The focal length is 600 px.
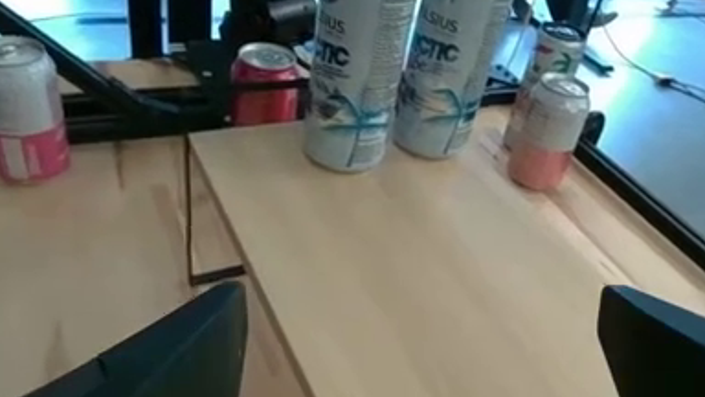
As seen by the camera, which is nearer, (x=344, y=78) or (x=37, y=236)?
(x=344, y=78)

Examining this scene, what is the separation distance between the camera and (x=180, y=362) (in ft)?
0.255

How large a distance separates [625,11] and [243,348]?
15.324 feet

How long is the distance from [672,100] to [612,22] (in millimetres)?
1053

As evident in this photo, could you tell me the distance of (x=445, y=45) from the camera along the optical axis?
1.219 feet

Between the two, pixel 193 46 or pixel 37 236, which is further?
pixel 193 46

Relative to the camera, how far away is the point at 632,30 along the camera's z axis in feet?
12.604

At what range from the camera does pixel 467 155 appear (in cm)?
44.1

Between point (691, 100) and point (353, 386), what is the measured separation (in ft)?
11.294

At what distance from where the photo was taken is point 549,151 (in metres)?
0.648

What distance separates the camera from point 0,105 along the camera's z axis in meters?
0.511

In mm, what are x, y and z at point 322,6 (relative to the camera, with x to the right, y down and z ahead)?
(-17, -110, 344)

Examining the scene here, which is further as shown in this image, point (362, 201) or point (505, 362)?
point (362, 201)

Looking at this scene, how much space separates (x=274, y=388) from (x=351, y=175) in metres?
0.166

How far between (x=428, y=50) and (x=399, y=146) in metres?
0.078

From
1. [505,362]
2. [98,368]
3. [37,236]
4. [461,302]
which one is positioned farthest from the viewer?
[37,236]

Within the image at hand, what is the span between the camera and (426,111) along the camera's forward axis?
1.314 feet

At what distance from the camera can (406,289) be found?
0.326m

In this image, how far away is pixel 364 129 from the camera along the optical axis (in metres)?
0.377

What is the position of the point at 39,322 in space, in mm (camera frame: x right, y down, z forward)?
(-231, 92, 450)

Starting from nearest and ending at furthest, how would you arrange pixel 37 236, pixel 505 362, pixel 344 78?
pixel 505 362, pixel 344 78, pixel 37 236

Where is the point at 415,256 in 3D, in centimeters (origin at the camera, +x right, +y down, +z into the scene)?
(3.8, 3.4, 34.8)

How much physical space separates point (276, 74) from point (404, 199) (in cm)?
24.4
